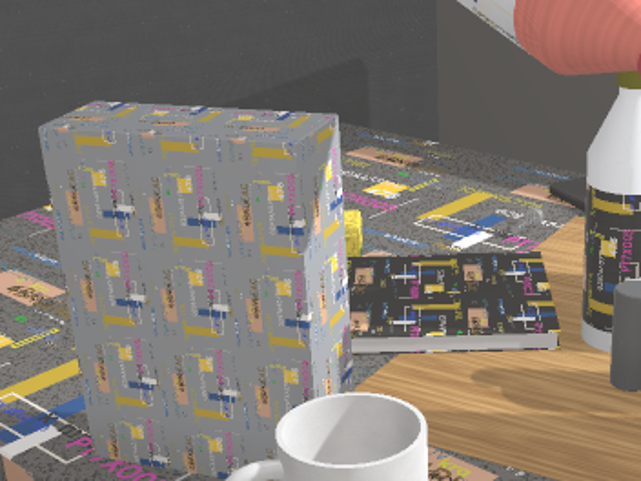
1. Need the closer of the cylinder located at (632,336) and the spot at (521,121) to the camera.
cylinder located at (632,336)
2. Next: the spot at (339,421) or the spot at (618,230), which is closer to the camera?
spot at (339,421)
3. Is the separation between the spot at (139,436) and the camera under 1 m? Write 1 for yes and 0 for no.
1
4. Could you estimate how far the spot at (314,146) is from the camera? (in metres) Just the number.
0.624
